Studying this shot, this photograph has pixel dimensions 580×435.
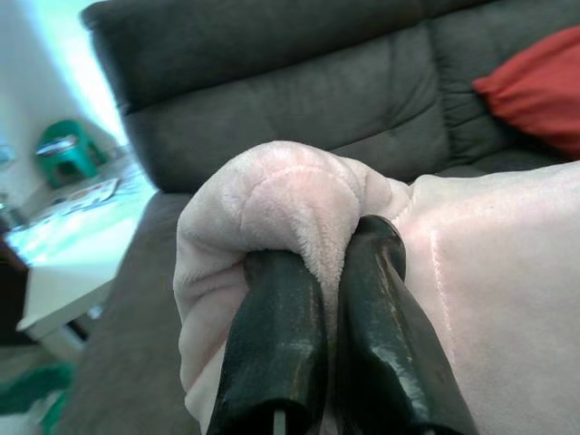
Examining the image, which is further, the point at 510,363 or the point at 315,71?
the point at 315,71

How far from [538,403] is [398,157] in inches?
30.37

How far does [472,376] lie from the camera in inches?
3.36

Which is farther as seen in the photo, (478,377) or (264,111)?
(264,111)

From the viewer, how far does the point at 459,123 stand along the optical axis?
84.0cm

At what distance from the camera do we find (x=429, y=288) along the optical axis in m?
0.099

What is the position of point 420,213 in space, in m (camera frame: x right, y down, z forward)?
(0.041, 0.000, 0.117)

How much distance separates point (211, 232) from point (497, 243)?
0.078 metres

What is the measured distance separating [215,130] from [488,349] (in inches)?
28.76

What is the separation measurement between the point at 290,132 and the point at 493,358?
716 mm

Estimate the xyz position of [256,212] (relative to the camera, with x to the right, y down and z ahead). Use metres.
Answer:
(-0.007, 0.000, 0.076)

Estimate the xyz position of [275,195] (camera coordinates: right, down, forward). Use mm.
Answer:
(-3, -4, 74)

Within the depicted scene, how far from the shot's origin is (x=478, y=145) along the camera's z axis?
2.777 feet

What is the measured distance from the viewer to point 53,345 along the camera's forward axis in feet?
3.156

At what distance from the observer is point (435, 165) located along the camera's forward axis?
837 millimetres

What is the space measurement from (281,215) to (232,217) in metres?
0.013

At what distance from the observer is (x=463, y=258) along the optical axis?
0.103 metres

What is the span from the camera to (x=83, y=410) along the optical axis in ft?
1.234

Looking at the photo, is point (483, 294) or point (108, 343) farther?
point (108, 343)

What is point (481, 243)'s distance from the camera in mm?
104

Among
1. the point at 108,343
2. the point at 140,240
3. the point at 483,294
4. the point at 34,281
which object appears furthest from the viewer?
the point at 34,281

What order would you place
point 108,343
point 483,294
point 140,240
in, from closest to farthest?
point 483,294
point 108,343
point 140,240

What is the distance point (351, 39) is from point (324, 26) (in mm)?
67
